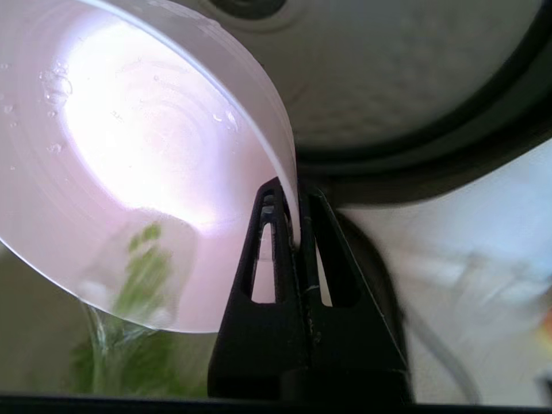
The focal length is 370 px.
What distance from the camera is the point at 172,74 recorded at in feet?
0.452

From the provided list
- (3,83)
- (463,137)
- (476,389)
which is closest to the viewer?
(3,83)

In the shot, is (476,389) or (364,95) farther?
(476,389)

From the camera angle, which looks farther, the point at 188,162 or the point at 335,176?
the point at 335,176

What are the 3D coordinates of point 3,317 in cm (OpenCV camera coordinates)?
(-17.1, 6.9, 22.0)

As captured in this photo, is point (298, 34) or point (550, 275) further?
point (550, 275)

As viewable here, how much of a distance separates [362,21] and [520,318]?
1.559 feet

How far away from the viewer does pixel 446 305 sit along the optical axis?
486mm

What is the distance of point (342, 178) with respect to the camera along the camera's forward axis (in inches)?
9.66

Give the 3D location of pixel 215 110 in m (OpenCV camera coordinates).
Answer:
(-0.024, -0.038, 0.146)

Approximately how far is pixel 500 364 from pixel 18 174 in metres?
0.509

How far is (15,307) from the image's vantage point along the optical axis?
0.744 ft

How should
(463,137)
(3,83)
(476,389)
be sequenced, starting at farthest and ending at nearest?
(476,389) > (463,137) > (3,83)

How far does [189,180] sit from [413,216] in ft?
1.182

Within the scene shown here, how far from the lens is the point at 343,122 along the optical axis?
20.8 cm

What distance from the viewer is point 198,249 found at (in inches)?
6.99

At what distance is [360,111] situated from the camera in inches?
7.80

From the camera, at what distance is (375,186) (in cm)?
23.4

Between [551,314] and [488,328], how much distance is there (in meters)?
0.087

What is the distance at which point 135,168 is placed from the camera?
6.64 inches

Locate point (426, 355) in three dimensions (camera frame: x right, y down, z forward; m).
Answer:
(0.167, 0.165, 0.419)

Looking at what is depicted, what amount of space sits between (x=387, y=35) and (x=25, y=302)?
262 mm

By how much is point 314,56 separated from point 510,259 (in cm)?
46.2
